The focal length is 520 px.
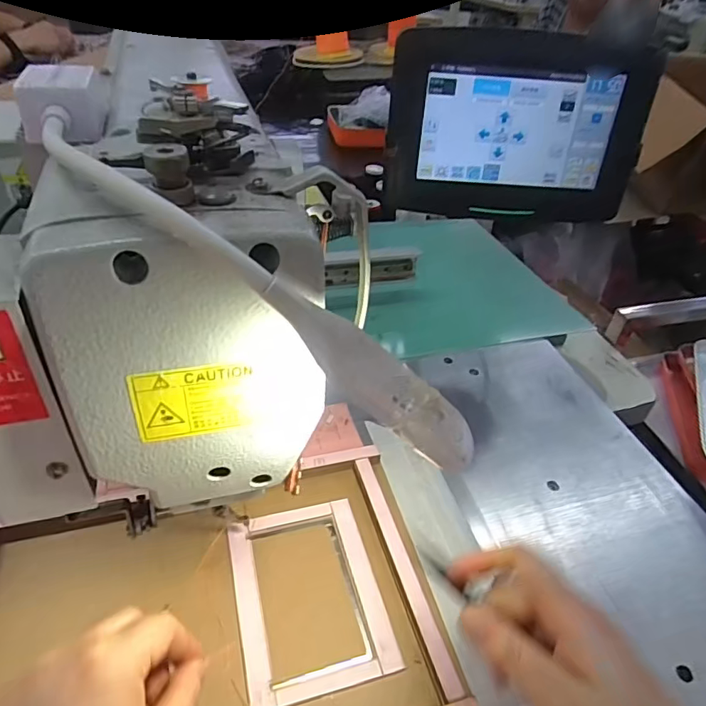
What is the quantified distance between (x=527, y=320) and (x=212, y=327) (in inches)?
25.65

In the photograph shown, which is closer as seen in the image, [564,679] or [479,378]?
[564,679]

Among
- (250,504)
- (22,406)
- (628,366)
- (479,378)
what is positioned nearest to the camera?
(22,406)

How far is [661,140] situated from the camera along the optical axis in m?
1.142

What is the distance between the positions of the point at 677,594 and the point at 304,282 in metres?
0.358

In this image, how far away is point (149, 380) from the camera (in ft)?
0.687

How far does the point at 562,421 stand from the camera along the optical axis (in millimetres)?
501

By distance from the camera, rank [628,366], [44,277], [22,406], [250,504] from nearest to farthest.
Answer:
[44,277] → [22,406] → [250,504] → [628,366]

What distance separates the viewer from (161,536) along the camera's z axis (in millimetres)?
376

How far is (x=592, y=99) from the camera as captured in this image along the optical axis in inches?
16.00

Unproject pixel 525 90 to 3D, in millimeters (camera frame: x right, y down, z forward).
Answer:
(134, -204, 403)

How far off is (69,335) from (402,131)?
320 millimetres

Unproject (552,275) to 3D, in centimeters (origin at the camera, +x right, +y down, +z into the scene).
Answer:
(52.3, -20.4, 135.6)

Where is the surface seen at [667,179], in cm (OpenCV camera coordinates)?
(69.8, -38.5, 115.0)

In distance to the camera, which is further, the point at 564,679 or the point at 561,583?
the point at 561,583

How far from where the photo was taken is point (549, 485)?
43.9 centimetres

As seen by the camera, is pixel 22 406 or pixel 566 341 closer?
pixel 22 406

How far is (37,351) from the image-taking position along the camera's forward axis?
19.4 cm

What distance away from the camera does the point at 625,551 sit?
1.291 feet

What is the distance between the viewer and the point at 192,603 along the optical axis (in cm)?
33.7

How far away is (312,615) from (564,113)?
0.419 metres

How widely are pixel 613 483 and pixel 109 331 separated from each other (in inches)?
16.57

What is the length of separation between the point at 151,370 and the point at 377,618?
9.12 inches
